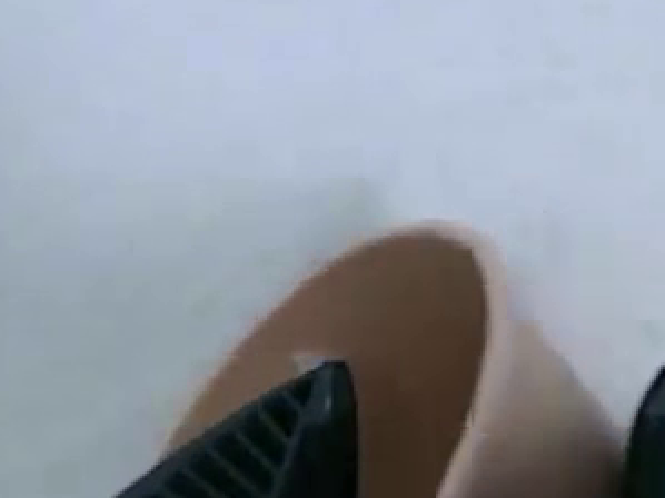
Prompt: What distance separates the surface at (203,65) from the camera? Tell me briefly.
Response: In camera coordinates, the surface at (203,65) has a depth of 0.153 m.

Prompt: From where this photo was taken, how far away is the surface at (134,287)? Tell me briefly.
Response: The z-distance from the camera to the surface at (134,287) is 0.172 m.

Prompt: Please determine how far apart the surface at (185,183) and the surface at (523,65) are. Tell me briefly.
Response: The distance of the surface at (185,183) from the surface at (523,65) is about 0.056 m.

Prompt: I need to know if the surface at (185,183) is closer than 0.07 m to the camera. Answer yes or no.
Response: no

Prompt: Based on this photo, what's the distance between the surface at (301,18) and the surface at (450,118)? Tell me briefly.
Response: The surface at (301,18) and the surface at (450,118) are 0.027 m apart.

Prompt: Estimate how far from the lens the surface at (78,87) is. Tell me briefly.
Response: The surface at (78,87) appears at a camera distance of 0.158 m.

